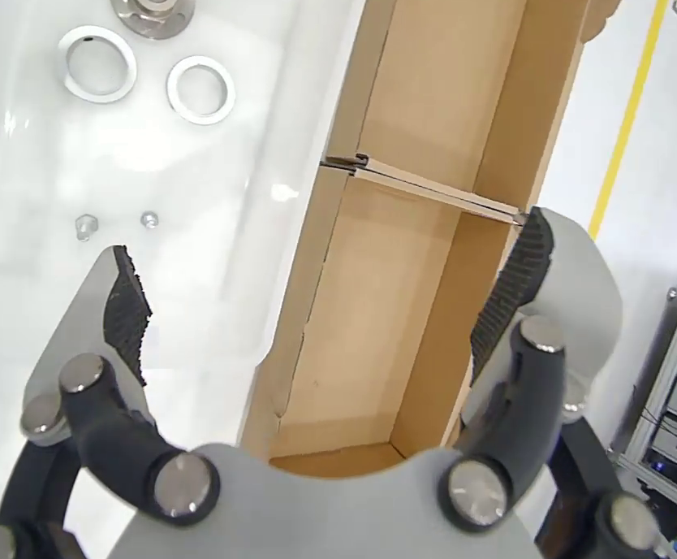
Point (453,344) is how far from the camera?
46.0 centimeters.
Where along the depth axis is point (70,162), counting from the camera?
26.2 centimeters.
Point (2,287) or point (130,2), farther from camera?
Point (2,287).
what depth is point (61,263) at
28.4 centimeters.
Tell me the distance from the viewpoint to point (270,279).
36.9 centimeters.
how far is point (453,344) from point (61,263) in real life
38.7 centimeters.
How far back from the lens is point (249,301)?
36.7 centimeters.
